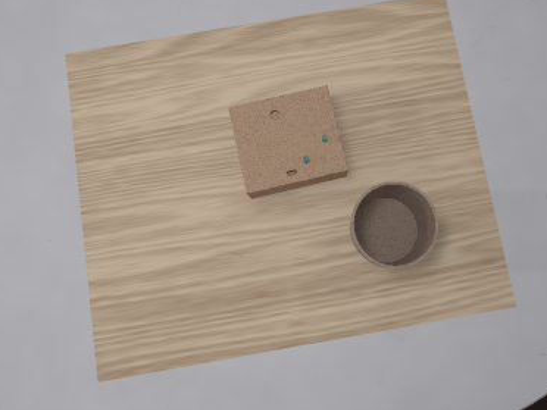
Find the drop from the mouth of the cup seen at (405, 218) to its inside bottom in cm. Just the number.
6

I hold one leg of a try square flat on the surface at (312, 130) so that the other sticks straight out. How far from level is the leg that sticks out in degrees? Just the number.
90

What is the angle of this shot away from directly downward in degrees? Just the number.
9

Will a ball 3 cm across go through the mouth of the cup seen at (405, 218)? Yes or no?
Yes.

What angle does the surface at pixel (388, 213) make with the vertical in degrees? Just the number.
90

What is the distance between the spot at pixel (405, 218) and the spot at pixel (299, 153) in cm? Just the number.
11

